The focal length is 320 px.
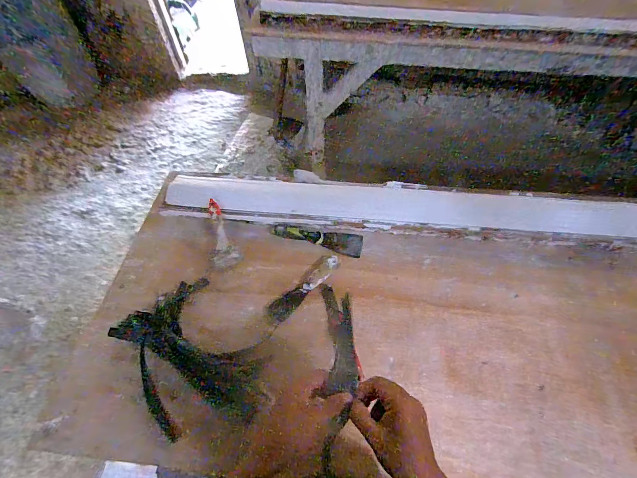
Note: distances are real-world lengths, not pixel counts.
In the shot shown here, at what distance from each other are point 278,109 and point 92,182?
118.9cm

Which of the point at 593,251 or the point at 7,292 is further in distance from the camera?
the point at 7,292

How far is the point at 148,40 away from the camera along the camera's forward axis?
2.232 m

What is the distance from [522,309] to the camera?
615 mm

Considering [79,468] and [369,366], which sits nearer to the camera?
[369,366]

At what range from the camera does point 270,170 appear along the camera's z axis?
6.414ft

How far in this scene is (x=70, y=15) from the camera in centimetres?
206.9

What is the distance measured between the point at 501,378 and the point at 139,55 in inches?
109.62

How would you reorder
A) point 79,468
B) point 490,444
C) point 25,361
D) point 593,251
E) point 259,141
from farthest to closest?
point 259,141 → point 25,361 → point 79,468 → point 593,251 → point 490,444

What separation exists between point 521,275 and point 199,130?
2191 millimetres

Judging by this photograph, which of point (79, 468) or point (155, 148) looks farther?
point (155, 148)

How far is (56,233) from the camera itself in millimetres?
1618

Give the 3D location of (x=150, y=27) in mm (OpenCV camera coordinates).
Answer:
(-1139, -1430, 2176)

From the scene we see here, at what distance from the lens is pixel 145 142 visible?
2.134m

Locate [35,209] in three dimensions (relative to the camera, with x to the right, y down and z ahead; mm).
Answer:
(-1462, -152, 1663)

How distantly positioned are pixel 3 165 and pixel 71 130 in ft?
1.411

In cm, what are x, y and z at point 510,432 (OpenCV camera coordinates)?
(29.7, 29.9, 49.8)

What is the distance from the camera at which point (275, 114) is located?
2078mm

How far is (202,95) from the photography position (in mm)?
2425

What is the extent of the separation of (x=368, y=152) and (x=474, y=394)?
1.222 m

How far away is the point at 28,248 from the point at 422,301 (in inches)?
73.51

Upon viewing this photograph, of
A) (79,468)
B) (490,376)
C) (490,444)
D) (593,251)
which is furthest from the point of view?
(79,468)

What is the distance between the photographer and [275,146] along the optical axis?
6.798 feet
